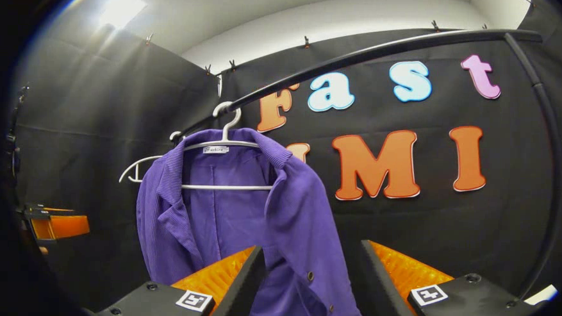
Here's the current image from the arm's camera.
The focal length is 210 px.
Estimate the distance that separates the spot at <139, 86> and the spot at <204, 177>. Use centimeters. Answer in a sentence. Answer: I'd say 107.9 centimeters.
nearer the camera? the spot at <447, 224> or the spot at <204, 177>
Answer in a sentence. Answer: The spot at <204, 177> is the nearer one.
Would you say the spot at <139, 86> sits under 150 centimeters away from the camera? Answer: Yes
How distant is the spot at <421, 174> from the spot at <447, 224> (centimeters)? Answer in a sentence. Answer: That's roughly 27.3 centimeters.
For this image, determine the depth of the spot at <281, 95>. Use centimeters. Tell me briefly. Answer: Approximately 115.3 centimeters.
